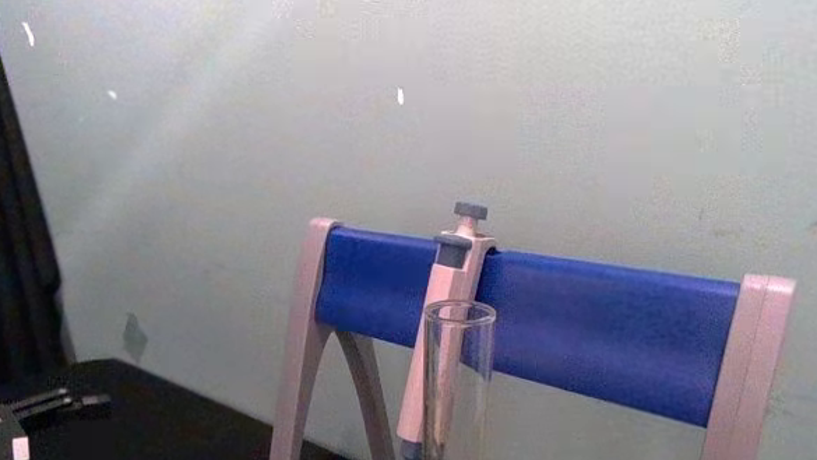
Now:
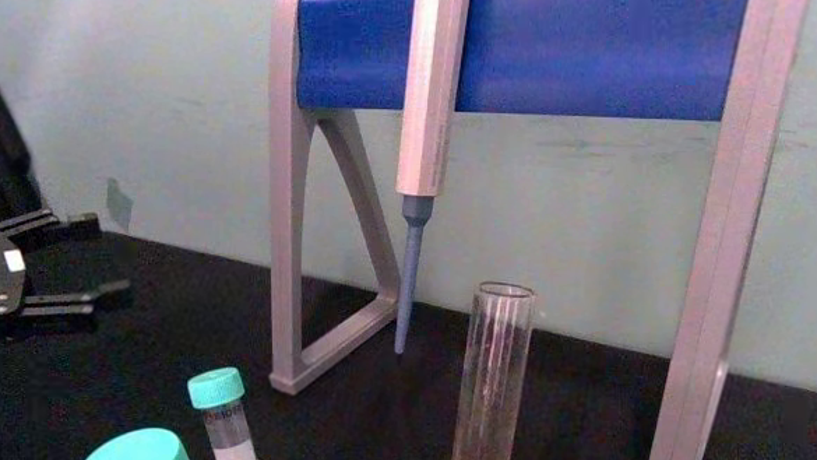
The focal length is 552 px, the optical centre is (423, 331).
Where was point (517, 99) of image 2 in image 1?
[518, 365]
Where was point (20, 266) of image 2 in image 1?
[24, 456]
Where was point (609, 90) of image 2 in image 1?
[603, 377]
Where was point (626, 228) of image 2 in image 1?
[619, 456]
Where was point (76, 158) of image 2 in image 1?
[104, 290]
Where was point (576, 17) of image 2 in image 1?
[575, 308]
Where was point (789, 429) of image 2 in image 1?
out of view
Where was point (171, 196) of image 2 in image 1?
[186, 340]
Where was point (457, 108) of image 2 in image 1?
[461, 363]
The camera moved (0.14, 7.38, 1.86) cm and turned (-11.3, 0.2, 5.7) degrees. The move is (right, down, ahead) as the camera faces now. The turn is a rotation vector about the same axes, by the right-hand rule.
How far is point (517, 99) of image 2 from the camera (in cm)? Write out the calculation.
Same point in image 1: (518, 365)
Lens distortion: small
With the camera's turn undone = (518, 365) rotated by (11.3, -0.2, -5.7) degrees = (514, 246)
Parallax in y = 246 - 99 = 147 px
Pixels from centre = 246 - 331 = -85 px
Depth = (focal length * move down - pixels from centre * move ahead) / parallax = (552 * 7.38 - (-85) * 1.86) / 147 = (4073.76 - (-158.1)) / 147 = 4231.86 / 147 = 28.8 cm
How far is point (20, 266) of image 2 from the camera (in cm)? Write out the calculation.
Same point in image 1: (24, 456)
Lens distortion: small
With the camera's turn undone = (24, 456) rotated by (11.3, -0.2, -5.7) degrees = (42, 383)
Parallax in y = 383 - 266 = 117 px
Pixels from centre = 383 - 331 = 52 px
Depth = (focal length * move down - pixels from centre * move ahead) / parallax = (552 * 7.38 - 52 * 1.86) / 117 = (4073.76 - 96.72) / 117 = 3977.04 / 117 = 34.0 cm
